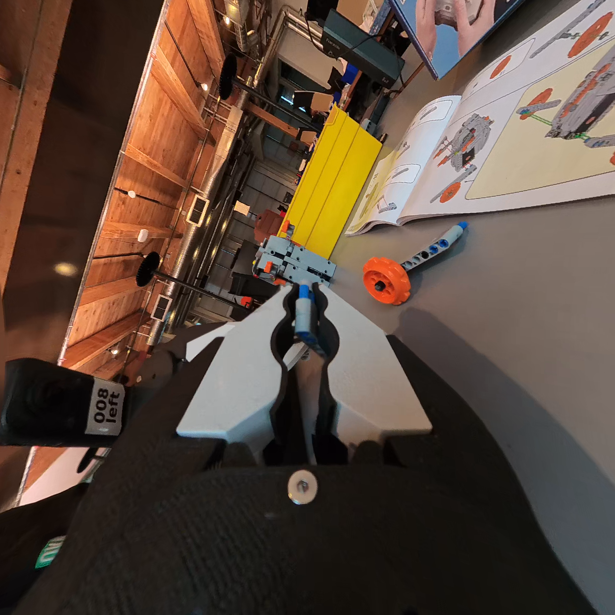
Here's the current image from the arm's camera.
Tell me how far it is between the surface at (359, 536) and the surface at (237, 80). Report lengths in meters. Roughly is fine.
Looks like 3.70 m.
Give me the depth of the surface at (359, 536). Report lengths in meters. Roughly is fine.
Approximately 0.04 m.
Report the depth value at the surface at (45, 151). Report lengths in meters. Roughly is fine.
About 2.29 m.
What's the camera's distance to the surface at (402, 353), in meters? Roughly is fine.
0.09 m or so.
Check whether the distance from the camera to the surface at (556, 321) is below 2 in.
No.
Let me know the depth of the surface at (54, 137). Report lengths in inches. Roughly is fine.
Close to 90 in.
